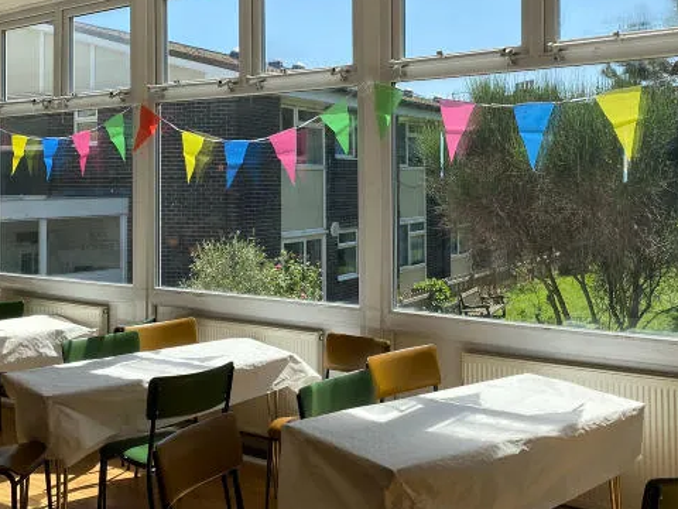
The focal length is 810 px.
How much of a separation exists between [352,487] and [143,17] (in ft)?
14.0

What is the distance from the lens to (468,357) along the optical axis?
13.4 feet

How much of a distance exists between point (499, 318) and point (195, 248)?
233 centimetres

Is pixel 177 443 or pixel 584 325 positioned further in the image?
pixel 584 325

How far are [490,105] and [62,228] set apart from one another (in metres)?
3.76

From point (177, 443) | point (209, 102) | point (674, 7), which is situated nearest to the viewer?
point (177, 443)

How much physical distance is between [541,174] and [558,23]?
74 centimetres

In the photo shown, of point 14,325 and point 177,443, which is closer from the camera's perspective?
point 177,443

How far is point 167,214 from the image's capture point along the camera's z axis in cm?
571

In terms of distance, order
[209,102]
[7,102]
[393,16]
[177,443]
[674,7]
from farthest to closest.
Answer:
1. [7,102]
2. [209,102]
3. [393,16]
4. [674,7]
5. [177,443]

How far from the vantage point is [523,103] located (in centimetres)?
403

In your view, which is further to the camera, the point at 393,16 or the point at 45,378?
the point at 393,16

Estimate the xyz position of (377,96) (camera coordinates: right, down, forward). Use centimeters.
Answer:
(22, -87, 448)

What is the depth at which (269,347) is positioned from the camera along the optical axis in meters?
4.56

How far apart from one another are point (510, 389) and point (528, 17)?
6.19ft

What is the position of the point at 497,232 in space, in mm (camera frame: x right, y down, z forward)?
(838, -115, 4231)

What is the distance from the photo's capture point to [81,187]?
20.3ft

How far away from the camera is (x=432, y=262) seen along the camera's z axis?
447 centimetres

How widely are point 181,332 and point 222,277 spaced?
660mm

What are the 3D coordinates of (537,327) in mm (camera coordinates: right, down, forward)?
(986, 361, 3976)

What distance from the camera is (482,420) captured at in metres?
2.92

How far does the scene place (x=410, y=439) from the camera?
2693mm

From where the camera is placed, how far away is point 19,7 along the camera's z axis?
6.55 m
